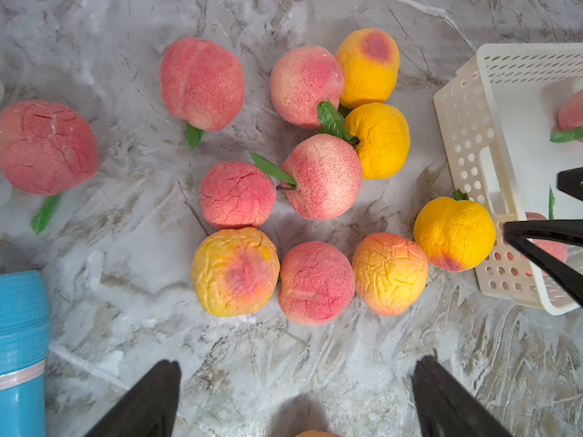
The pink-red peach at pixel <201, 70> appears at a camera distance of 0.238 metres.
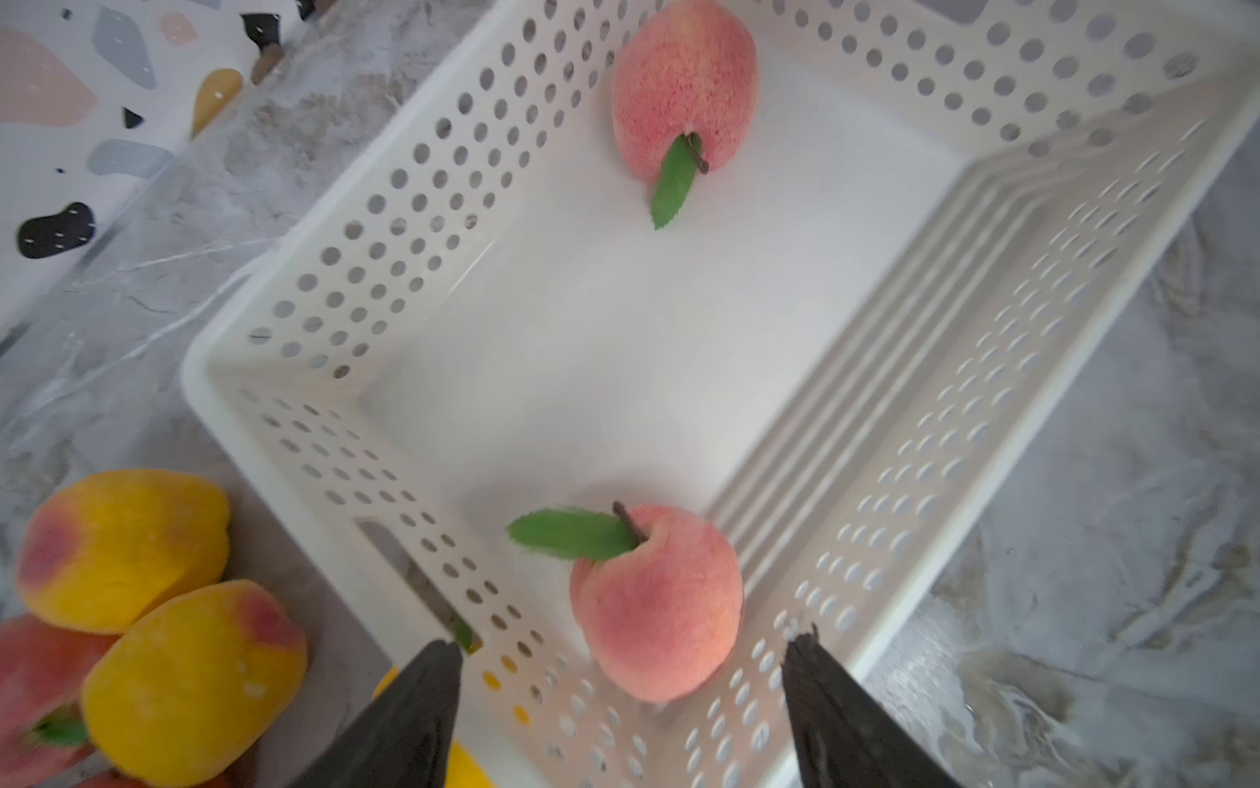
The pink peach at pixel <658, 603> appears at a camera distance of 0.147 metres.
